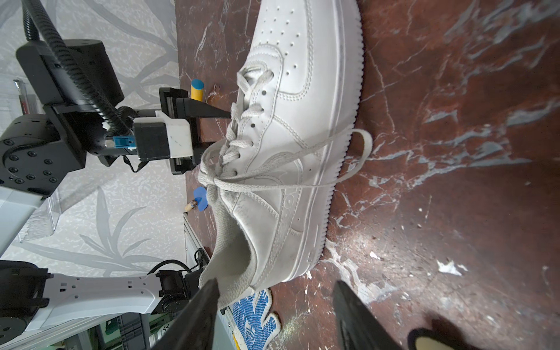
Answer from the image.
1. Please report the left/right offset of the blue-dotted glove from the gripper. (Unit: m) Answer in JSON. Count right as positive.
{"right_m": -0.025}
2. Self-check: in my camera frame, up or down to aim at the shoe? Answer in JSON.
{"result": "up"}
3. At what distance from the camera does the blue-dotted glove appear? (Unit: m) Answer in JSON.
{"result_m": 0.360}
4. 0.19 metres forward along the gripper axis — would that still leave it short of the shoe? Answer in JSON.
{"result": false}
5. camera view, up or down, to get the fingers pointed at the blue-dotted glove
Answer in JSON.
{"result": "down"}
